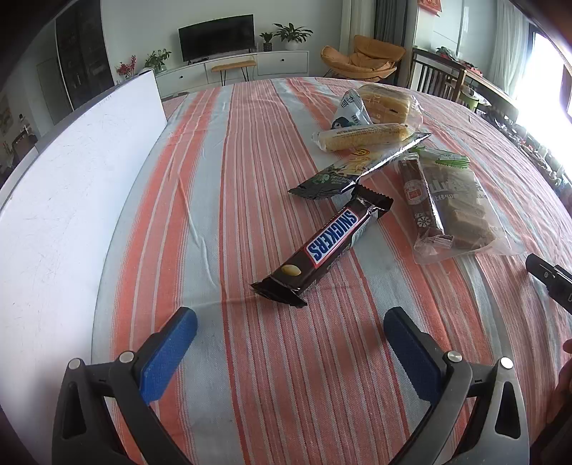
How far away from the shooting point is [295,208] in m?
0.158

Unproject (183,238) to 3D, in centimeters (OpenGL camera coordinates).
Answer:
(-7.4, 0.5, -14.4)

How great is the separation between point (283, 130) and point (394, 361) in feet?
0.804

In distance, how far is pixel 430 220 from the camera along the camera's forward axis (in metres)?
0.127

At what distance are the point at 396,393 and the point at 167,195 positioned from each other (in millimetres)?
220

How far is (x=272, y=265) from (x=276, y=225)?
31 millimetres

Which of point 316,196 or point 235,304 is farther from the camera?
point 316,196

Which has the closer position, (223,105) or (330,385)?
(330,385)

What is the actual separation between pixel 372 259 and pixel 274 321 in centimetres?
7.2

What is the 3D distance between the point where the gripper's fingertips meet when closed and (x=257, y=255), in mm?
35

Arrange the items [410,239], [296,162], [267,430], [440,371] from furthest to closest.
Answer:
[296,162] → [410,239] → [267,430] → [440,371]

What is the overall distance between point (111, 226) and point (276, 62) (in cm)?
263.9

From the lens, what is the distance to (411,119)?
21.7cm

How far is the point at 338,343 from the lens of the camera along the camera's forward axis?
0.345ft

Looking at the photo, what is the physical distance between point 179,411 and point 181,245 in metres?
0.107

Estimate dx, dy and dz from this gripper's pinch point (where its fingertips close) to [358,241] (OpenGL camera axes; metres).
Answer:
(0.046, 0.038, -0.011)

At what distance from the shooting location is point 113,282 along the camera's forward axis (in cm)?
12.2

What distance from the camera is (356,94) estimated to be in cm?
19.0

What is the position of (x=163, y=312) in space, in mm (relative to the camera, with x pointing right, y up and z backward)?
(-76, -40, -113)

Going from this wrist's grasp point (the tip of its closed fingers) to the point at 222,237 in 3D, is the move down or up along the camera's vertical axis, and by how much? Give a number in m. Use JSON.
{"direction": "up", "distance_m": 0.040}

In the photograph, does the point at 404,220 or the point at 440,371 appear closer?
the point at 440,371

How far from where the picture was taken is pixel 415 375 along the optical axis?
0.068m

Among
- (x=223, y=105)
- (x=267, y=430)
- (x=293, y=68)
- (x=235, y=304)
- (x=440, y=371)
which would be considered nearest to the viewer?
(x=440, y=371)

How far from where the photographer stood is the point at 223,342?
0.106 meters

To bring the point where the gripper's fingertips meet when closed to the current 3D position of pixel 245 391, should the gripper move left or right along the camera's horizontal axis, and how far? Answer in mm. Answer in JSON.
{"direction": "left", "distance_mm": 22}

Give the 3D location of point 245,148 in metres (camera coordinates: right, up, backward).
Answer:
(-0.044, 0.101, -0.209)

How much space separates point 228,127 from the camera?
0.793 feet
